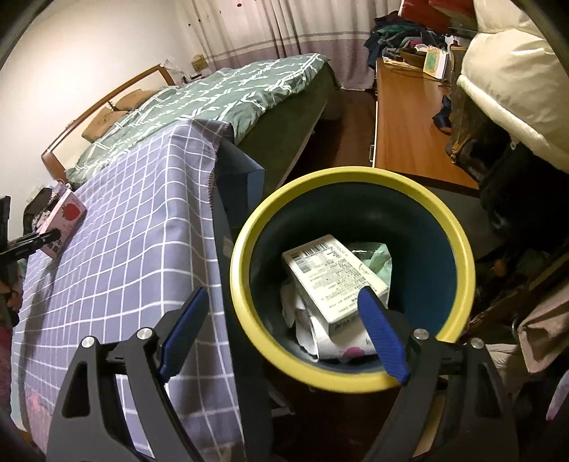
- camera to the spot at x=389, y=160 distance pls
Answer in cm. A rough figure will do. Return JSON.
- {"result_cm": 43}
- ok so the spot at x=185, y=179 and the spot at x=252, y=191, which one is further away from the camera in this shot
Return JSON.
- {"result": "spot at x=252, y=191"}
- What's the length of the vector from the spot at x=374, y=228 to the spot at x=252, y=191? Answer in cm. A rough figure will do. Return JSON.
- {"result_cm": 29}
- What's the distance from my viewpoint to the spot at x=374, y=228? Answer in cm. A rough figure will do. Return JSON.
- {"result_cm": 27}
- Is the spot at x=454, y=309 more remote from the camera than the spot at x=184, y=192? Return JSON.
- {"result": false}
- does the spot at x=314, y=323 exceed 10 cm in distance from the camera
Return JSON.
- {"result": true}
